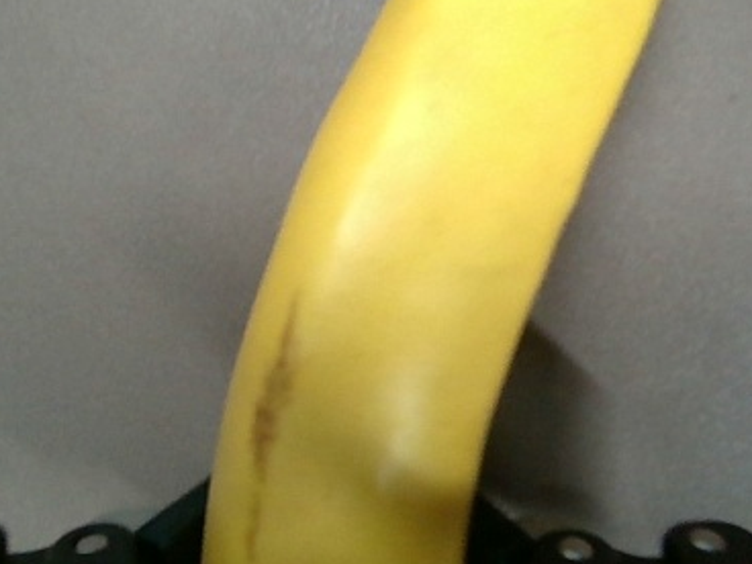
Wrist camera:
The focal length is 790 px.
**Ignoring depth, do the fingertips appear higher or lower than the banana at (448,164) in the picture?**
lower

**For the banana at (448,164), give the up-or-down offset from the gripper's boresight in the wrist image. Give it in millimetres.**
up by 74 mm

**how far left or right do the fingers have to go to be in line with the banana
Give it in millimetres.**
right by 18 mm

